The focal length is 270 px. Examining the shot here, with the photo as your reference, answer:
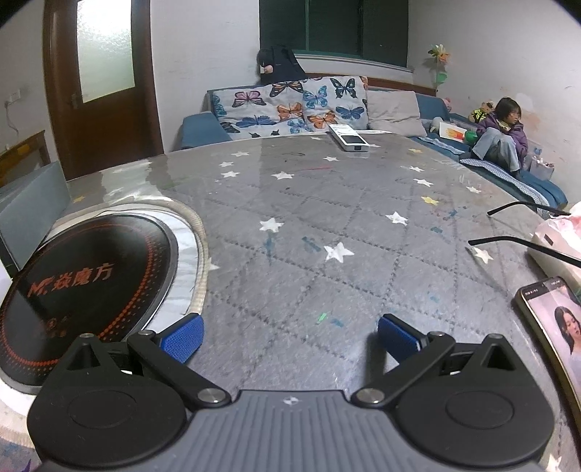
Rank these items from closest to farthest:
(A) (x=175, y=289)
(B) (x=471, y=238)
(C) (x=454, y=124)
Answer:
(A) (x=175, y=289)
(B) (x=471, y=238)
(C) (x=454, y=124)

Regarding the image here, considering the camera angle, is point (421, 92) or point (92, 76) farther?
point (421, 92)

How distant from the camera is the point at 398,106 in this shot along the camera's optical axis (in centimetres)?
189.6

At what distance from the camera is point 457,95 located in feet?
6.913

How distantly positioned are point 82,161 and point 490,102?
367.0cm

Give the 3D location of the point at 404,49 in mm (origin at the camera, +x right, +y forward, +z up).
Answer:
(1449, 2455, 2529)

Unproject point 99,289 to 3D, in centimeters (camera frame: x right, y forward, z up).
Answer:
(-15.6, 18.0, -3.2)

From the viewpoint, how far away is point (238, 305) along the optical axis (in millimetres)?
169

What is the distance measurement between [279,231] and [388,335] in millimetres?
140

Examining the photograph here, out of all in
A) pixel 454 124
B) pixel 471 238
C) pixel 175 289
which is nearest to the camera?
pixel 175 289

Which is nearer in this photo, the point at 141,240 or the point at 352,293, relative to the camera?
the point at 352,293

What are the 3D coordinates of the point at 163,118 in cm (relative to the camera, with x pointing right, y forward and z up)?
(-89.7, 161.5, 94.4)

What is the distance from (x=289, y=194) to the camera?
29.5 centimetres

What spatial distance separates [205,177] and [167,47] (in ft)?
5.809

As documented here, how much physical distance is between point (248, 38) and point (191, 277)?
2.021m

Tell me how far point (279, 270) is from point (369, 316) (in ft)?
0.239

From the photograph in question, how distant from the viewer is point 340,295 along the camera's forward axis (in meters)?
0.175

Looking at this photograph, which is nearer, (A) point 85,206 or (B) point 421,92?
(A) point 85,206

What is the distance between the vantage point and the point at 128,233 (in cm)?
24.5

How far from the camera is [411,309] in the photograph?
162 millimetres

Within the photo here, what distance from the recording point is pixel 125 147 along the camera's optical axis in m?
1.760

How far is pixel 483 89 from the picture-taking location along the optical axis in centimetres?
176.4

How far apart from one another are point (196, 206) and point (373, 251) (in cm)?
18.7
